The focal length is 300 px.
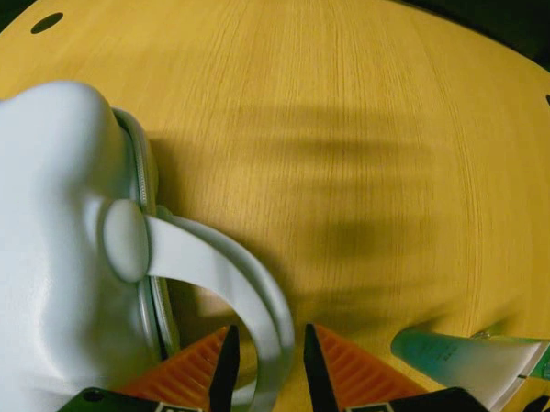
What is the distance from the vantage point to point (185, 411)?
0.061m

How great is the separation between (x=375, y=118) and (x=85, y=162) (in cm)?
21.3

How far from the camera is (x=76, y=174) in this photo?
94mm

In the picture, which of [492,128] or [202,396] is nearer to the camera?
[202,396]

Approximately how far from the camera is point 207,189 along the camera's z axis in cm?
19.8

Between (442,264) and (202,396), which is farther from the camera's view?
(442,264)

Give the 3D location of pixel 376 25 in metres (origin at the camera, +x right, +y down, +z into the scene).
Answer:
(0.116, -0.233, 0.258)

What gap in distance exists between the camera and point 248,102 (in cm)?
21.6

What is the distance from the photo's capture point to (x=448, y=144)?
9.09 inches

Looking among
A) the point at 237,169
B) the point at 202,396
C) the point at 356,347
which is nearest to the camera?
the point at 202,396

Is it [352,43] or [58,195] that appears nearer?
[58,195]

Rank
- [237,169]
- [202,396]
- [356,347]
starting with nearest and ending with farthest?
[202,396]
[356,347]
[237,169]

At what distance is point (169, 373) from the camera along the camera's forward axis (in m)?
0.089

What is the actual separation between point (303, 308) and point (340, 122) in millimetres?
161

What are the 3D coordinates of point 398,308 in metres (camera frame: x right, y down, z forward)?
(0.093, 0.087, 0.193)

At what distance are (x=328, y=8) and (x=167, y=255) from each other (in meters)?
0.326

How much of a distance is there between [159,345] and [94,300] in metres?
0.049

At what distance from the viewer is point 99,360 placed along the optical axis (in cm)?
8.3

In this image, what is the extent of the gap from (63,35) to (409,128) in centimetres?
39.4

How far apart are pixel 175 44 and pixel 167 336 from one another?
10.50 inches

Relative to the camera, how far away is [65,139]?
91mm

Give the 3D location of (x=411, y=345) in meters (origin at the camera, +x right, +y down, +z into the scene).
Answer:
(0.091, 0.104, 0.159)

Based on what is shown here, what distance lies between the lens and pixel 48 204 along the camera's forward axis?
0.271ft
